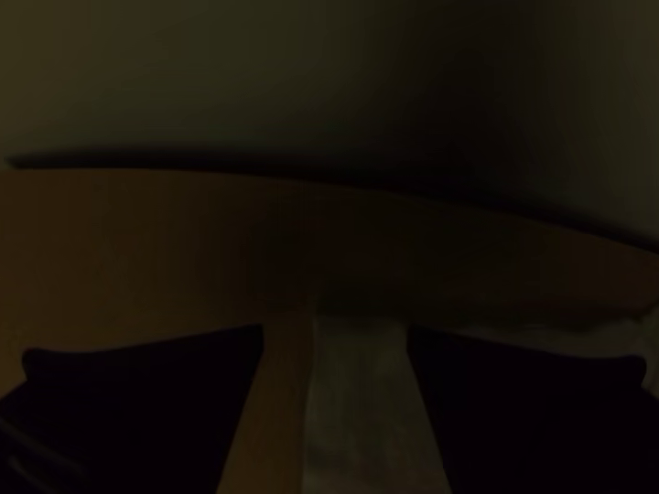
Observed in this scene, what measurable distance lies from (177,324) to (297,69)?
0.12m

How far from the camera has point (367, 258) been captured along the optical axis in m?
0.15

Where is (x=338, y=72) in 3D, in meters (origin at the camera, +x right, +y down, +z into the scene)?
(0.003, -0.076, 0.123)

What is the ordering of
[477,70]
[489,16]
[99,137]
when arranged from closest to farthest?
[489,16] → [477,70] → [99,137]

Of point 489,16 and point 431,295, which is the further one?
point 431,295

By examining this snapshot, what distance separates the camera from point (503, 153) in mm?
166

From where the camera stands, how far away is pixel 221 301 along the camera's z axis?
5.16 inches

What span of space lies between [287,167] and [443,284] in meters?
0.10

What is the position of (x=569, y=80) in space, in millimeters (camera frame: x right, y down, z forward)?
(114, -81, 102)

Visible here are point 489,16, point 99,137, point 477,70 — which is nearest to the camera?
point 489,16

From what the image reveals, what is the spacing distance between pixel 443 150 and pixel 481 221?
0.155 ft

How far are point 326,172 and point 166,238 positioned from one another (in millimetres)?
95

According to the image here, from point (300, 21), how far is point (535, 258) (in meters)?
0.18

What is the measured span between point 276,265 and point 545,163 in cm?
17.9

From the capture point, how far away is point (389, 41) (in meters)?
0.10

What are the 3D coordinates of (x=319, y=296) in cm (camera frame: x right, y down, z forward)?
(-0.4, 2.2, 13.9)

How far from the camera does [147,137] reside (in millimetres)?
153

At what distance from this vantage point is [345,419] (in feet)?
0.41

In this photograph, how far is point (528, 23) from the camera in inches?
3.23

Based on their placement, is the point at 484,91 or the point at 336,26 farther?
the point at 484,91

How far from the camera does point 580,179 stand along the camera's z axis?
6.98 inches

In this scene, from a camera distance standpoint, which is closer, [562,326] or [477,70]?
[477,70]

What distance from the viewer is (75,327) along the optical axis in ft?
0.37
